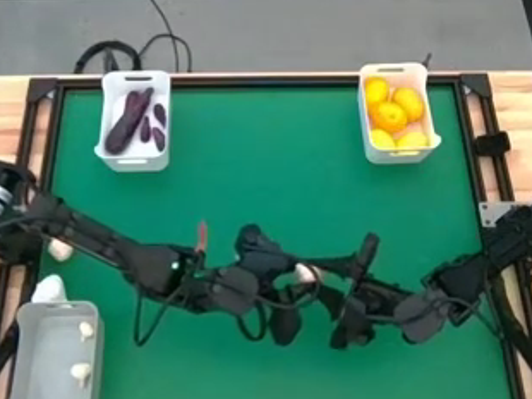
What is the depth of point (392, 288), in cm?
82.0
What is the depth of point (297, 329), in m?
0.762
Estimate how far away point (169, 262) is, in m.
0.748
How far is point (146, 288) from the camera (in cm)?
73.4
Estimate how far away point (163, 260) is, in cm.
74.5
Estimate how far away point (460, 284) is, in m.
0.780
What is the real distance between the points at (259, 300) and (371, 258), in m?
0.174
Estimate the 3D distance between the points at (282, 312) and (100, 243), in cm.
26.8
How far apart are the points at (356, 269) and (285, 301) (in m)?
0.117
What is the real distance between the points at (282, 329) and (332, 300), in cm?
12.4
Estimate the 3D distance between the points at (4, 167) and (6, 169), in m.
0.003
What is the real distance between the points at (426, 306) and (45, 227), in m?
0.498
